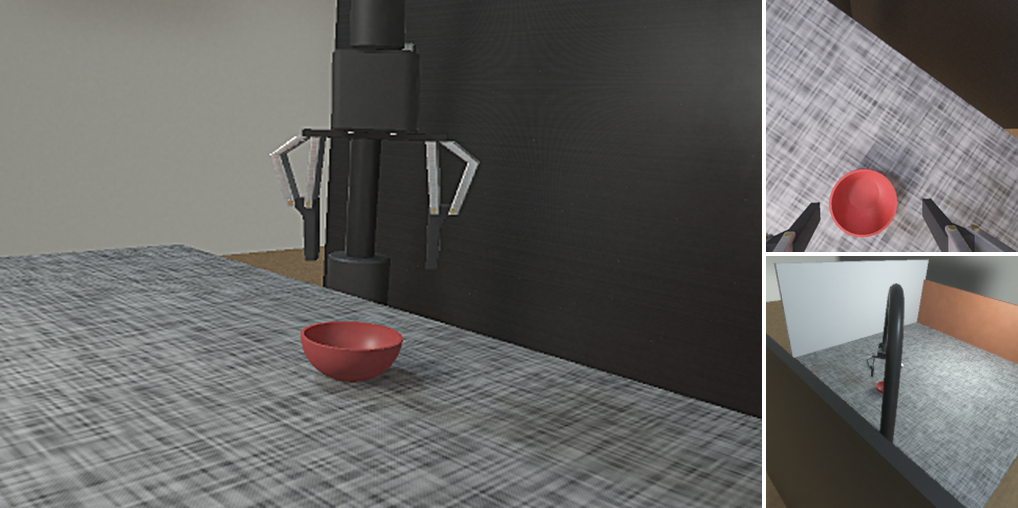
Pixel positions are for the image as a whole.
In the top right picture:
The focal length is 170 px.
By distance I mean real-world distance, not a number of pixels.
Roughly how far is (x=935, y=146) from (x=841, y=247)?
197mm

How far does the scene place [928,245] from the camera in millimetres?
259

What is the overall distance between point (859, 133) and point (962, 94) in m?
0.836

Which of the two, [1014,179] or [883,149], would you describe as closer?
[883,149]

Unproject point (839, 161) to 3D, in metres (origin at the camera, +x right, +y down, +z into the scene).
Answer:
(-0.075, 0.050, 0.241)

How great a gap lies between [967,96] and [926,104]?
2.540 ft

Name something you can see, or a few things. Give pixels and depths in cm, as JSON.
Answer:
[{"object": "bowl", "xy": [862, 203], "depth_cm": 24.2}]

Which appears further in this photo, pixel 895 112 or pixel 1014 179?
pixel 1014 179

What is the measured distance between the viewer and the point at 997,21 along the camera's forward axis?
48.8 cm

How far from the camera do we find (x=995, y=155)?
0.274m

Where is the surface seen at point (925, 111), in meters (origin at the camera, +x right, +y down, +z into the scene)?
(0.049, -0.022, 0.260)

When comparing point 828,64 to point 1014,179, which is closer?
point 828,64

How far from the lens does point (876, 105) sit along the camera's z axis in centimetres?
24.9

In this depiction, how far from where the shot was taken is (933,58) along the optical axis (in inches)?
31.73

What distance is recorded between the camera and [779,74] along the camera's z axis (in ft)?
0.755

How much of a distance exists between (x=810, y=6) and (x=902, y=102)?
190 mm

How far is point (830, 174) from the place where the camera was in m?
0.239

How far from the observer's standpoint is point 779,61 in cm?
23.0
